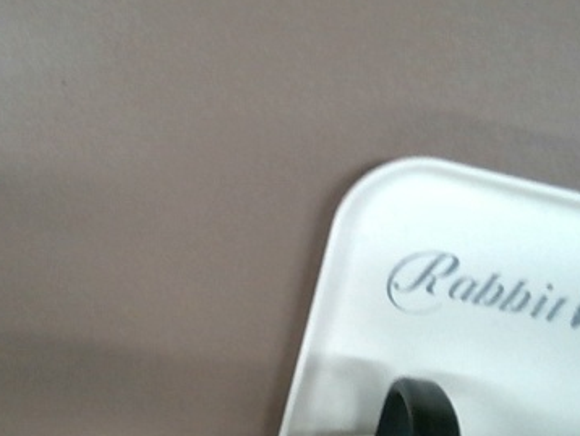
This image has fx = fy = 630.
Question: How far into the scene is the point at (174, 151), counting from the camera (centimetres)? Answer in JSON.
Answer: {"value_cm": 25.5}

Question: Has the point at (29, 221) got more than 10 centimeters of space between it and the camera? Answer in JSON.
Answer: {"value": true}

Question: Estimate the distance between the camera and the point at (59, 341). (Unit: centimetres) Answer in JSON.
Answer: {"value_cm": 26.1}

Question: Does the point at (551, 341) fall at a range of less than 13 centimeters from the camera? Answer in JSON.
Answer: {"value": false}

Question: How far would I have to move to get from the point at (29, 221) to the point at (174, 151) in a straight line (centimetres)? Answer in JSON.
Answer: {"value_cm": 6.8}

